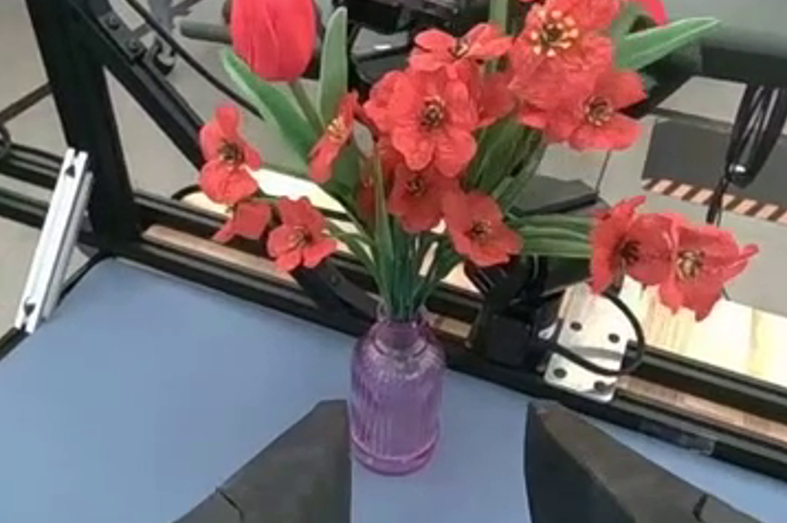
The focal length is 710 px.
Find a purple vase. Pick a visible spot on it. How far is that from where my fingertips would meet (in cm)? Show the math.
Where the fingertips would meet: at (444, 435), depth ≈ 10.9 cm
Purple vase: at (396, 363), depth ≈ 42.6 cm
Ahead = object depth - fingertip depth = 42.6 - 10.9 = 31.7 cm
Right of the fingertips ≈ 0.3 cm
Down from the fingertips ≈ 1.1 cm
Total distance = √(ahead² + right² + down²) = √(31.7² + 0.3² + 1.1²) = 31.7 cm
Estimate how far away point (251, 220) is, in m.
0.285
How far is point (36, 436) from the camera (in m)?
0.505
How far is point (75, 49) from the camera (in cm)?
50.5
